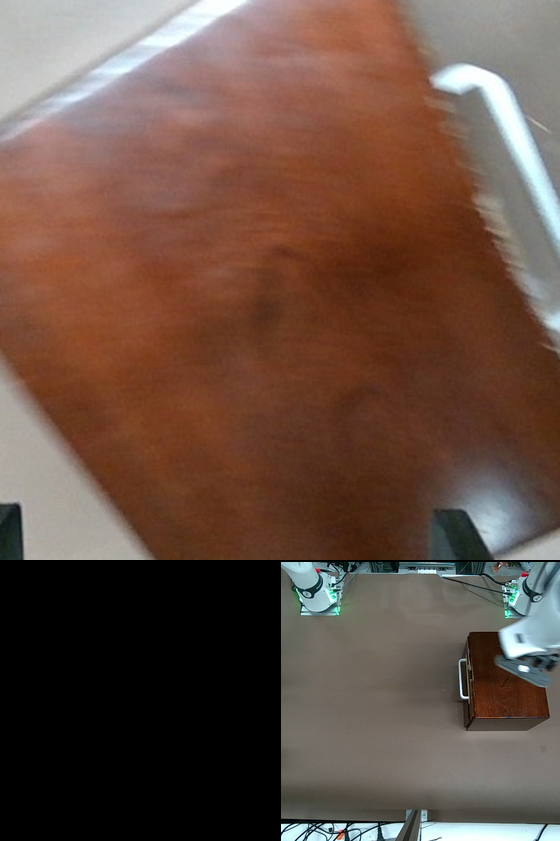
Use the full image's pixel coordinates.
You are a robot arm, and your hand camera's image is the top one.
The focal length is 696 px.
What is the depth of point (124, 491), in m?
0.384
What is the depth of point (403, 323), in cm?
35.0
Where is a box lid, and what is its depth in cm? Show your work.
Location: (267, 344)
Edges: (69, 450), (484, 219)
Apparent span = sqrt((484 - 69)^2 + (450 - 219)^2) = 475 px
Actual span ≈ 24.8 cm
Depth = focal length * actual span / apparent span = 696 * 24.8 / 475 = 36.3 cm
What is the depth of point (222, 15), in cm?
30.5
